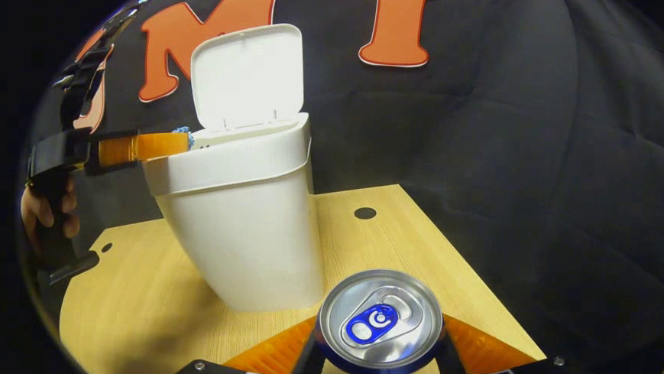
distance camera the surface at <248, 128>
Give it in metres.
approx. 0.376 m

The upright pop can seen at <380, 323> is less than 0.13 m from camera, true? True or false?
true

what is distance between the surface at <584, 231> and the upright pop can seen at <380, 323>
Give it in metres.
approx. 0.661 m

How far from the camera would you say the bin seen at <244, 223> is (metres)?
approx. 0.240 m

